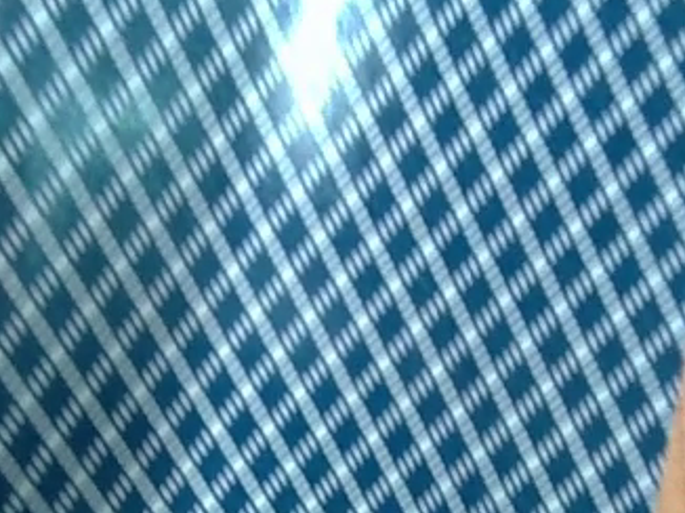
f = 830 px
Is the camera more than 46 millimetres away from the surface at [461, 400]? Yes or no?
Yes.
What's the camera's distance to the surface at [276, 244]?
5.9 centimetres.
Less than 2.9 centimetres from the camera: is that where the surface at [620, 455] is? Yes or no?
No.
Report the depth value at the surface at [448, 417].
6.2 centimetres.
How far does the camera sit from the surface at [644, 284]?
6.3 centimetres.
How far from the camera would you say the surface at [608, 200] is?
6.2 centimetres.
